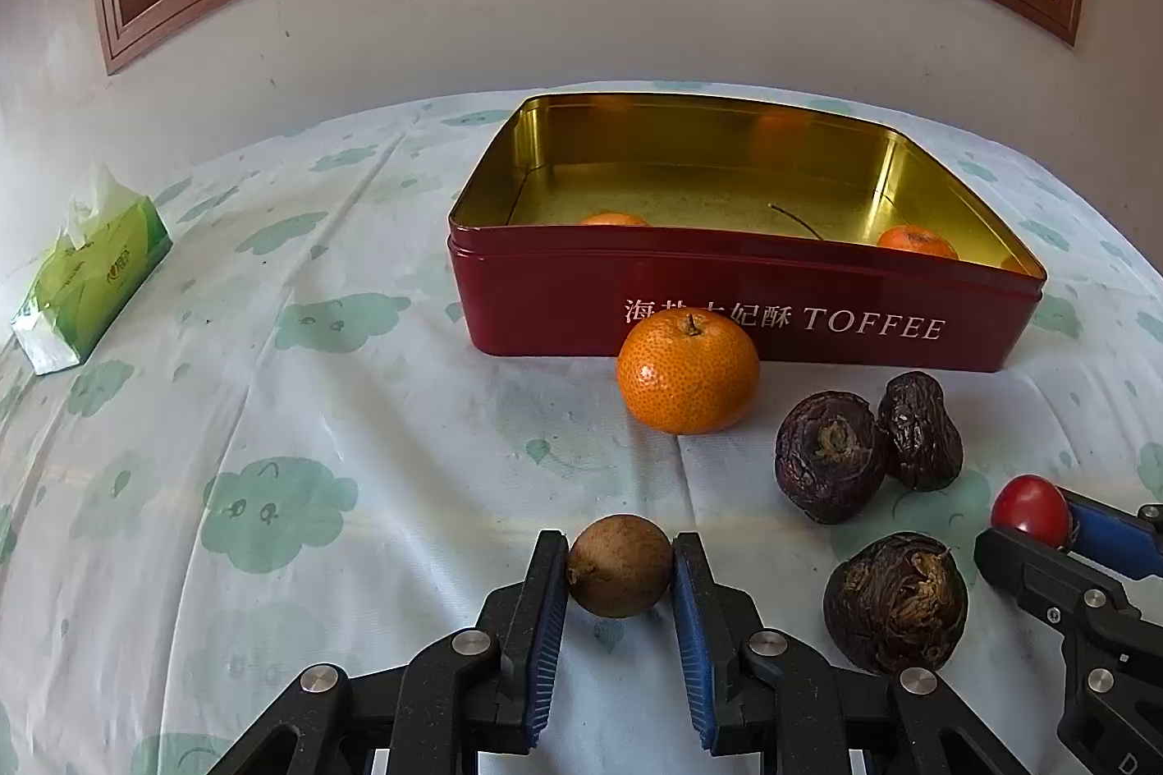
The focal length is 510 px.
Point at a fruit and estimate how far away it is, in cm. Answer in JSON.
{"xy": [689, 369], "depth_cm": 13.7}
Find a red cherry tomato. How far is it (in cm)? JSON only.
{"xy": [1031, 506], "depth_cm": 11.1}
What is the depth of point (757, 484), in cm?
14.5
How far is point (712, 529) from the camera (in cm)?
13.6
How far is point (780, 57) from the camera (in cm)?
50.6
